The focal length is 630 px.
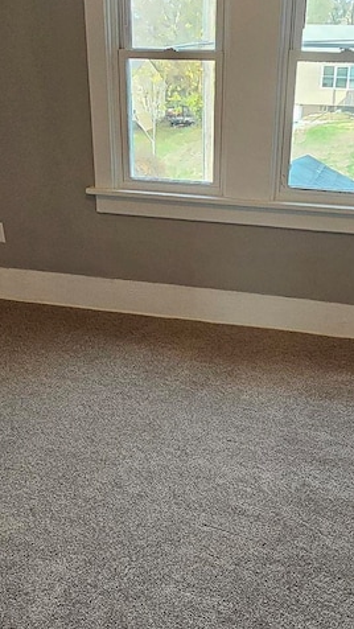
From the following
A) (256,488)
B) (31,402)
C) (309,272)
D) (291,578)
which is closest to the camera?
(291,578)

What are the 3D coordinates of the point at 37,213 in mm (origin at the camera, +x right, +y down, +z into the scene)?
(-765, -558, 3568)

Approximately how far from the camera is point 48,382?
112 inches

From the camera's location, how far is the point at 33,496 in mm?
2140

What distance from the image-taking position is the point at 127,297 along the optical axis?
11.7ft

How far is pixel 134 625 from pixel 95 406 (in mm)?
1127

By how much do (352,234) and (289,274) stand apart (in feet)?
1.23

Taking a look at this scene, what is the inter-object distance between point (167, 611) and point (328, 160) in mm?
2201

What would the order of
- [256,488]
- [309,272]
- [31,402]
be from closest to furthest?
[256,488]
[31,402]
[309,272]

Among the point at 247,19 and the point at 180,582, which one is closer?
the point at 180,582

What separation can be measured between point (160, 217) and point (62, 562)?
1.95 meters

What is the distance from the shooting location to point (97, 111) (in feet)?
10.6

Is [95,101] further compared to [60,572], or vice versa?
[95,101]

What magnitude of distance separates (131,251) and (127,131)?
2.06 feet

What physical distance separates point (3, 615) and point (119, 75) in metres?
2.48

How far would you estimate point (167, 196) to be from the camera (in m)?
3.27

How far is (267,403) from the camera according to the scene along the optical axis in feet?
8.69

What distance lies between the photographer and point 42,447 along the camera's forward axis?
7.87 ft

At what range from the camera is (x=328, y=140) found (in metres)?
3.00

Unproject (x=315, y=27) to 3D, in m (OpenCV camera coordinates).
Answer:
(0.63, -1.30, 2.83)

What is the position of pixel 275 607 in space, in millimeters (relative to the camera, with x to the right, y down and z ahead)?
(272, 802, 1672)

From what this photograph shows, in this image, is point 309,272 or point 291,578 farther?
point 309,272

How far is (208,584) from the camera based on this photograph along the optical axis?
1.76 metres
